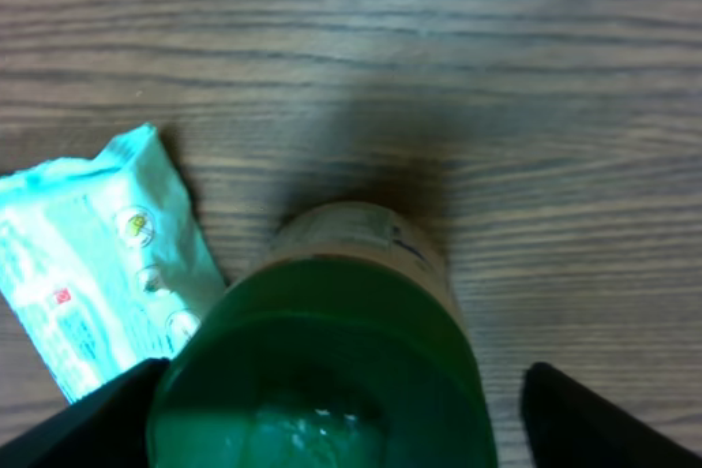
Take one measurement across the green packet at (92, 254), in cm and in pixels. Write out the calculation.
Real span ≈ 6.7 cm
Edges: (4, 295), (190, 209)
Apparent span = √((190 − 4)² + (295 − 209)²) = 205 px
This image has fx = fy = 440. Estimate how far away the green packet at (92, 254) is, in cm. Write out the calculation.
Depth = focal length × real span / apparent span = 440 × 6.7 / 205 = 14.4 cm
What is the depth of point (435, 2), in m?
0.14
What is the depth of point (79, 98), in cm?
15.2
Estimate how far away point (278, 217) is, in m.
0.16
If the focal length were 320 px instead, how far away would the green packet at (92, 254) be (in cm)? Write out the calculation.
Depth = focal length × real span / apparent span = 320 × 6.7 / 205 = 10.5 cm
